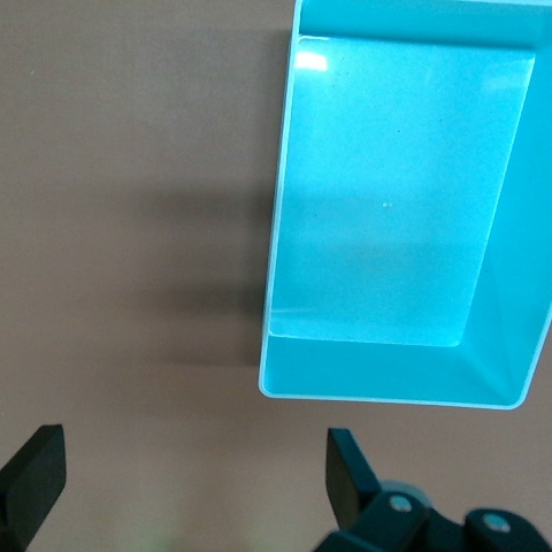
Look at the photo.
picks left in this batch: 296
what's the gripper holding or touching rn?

nothing

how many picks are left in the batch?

There are 296 picks left in the batch.

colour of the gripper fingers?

black

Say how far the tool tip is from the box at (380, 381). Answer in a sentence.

Right now, the box at (380, 381) is 11.8 inches from the gripper tips.

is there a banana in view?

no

